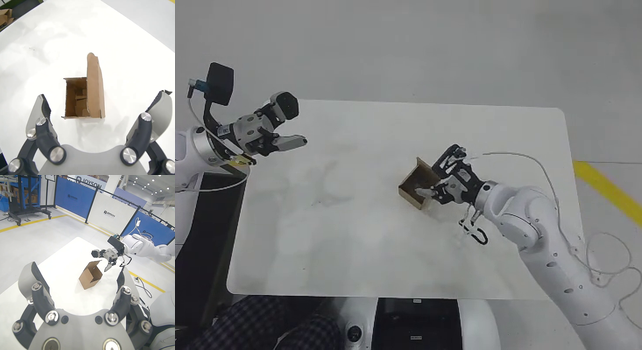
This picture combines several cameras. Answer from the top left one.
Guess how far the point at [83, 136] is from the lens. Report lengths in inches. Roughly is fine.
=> 10 in
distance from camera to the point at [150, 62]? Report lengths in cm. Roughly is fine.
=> 28 cm
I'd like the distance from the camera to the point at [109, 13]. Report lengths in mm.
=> 356 mm
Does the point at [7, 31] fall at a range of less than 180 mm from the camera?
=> no
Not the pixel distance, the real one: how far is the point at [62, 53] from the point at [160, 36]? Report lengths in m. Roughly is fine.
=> 1.20 m
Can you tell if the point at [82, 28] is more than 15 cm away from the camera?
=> yes
